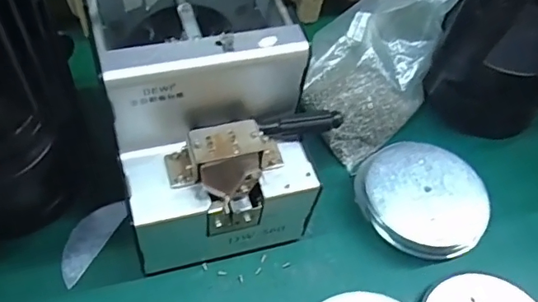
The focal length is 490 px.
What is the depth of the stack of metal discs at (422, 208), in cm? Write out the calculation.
Edges: (354, 199), (489, 199)
Actual span ≈ 10.9 cm
Span in the image = 489 - 354 = 135 px
Depth = focal length × actual span / span in the image = 490 × 10.9 / 135 = 39.6 cm
